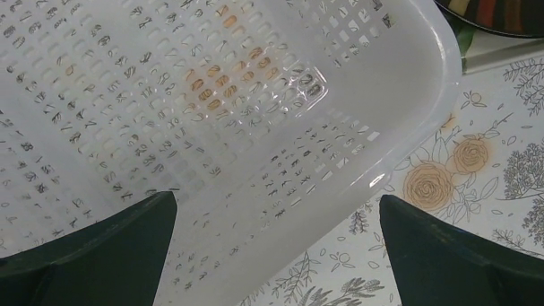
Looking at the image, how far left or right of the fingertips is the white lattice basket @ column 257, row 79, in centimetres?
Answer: left by 1.6 centimetres
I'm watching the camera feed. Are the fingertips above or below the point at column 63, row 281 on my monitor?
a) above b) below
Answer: a
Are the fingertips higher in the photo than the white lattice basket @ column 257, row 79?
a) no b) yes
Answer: a
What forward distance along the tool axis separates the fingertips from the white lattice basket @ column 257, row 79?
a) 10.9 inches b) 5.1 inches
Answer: b
